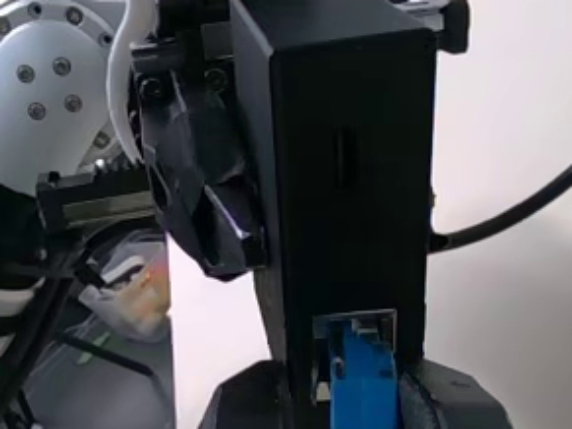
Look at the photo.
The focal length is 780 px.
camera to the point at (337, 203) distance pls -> 3.8 in.
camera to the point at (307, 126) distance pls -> 3.6 in.
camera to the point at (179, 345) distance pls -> 17.0 in.
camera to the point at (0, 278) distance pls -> 10.5 in.
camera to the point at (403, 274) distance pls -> 3.9 in.
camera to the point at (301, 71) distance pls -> 3.6 in.
